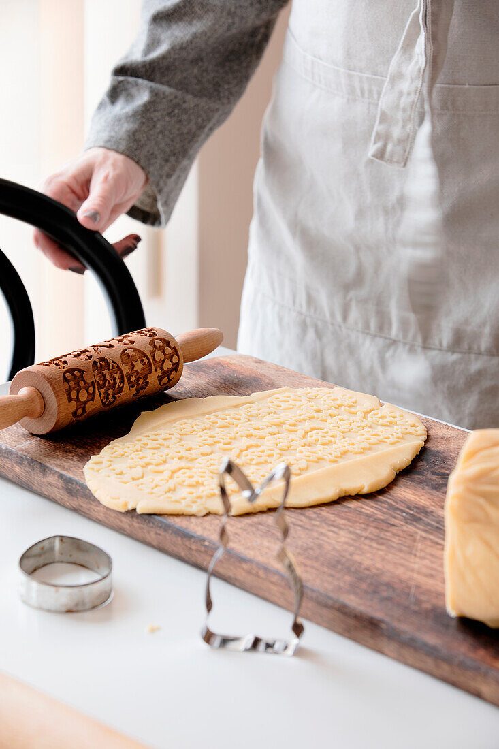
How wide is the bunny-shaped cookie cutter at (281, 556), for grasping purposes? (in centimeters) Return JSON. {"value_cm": 4.3}
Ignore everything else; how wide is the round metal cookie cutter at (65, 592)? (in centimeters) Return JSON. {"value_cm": 4.8}
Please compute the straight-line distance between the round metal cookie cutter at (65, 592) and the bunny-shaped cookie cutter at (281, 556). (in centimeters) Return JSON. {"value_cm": 11.4}
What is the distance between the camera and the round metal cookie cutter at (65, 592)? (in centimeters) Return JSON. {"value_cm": 60.1}
